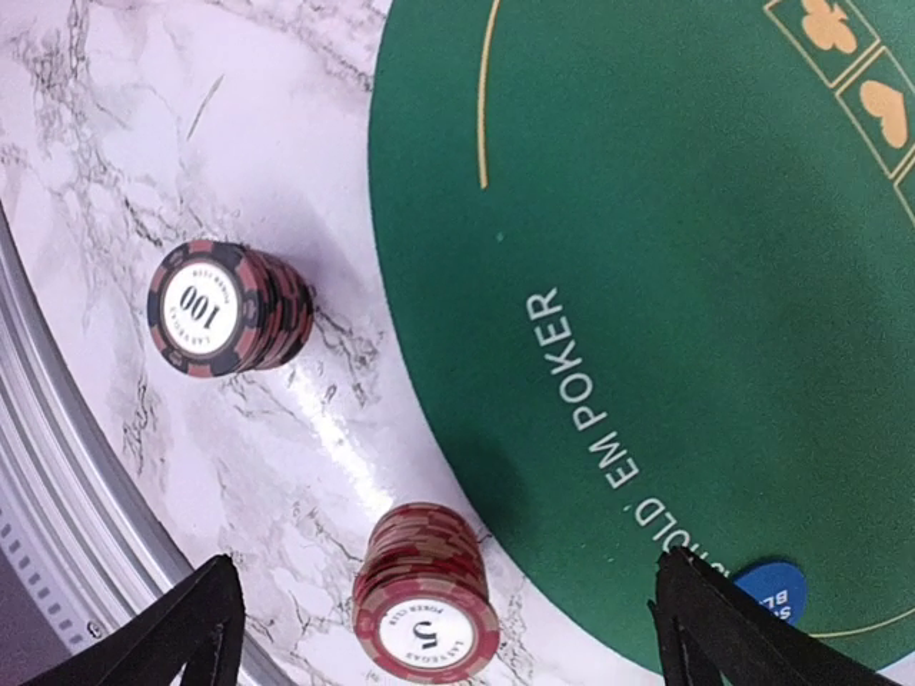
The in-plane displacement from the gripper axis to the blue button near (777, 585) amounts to 13.1 centimetres right and 6.6 centimetres down.
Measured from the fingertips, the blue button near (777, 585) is 15.0 centimetres away.
